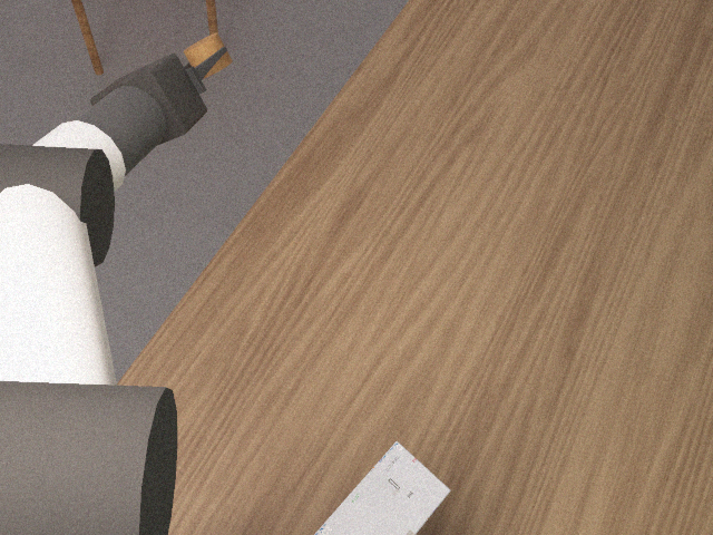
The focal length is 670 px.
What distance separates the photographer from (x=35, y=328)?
31.0cm

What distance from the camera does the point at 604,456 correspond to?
0.751 metres

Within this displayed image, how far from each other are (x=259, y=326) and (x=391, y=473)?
0.303m

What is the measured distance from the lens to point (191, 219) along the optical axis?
1890mm

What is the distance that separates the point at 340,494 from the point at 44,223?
446 millimetres

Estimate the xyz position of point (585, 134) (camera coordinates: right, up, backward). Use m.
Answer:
(0.327, 0.191, -0.973)

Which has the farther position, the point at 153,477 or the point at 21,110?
the point at 21,110

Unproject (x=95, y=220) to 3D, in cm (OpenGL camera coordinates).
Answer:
(-18.0, 3.3, -44.9)

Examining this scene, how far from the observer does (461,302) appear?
823 millimetres

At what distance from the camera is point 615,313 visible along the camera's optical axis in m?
0.839

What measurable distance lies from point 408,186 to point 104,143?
0.487 metres

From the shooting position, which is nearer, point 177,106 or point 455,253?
point 177,106

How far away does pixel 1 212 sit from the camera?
393 mm

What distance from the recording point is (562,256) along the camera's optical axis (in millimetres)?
870

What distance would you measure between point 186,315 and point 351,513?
0.354 m

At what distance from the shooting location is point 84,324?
0.327m

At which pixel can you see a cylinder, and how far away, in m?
(207, 51), 0.667 m
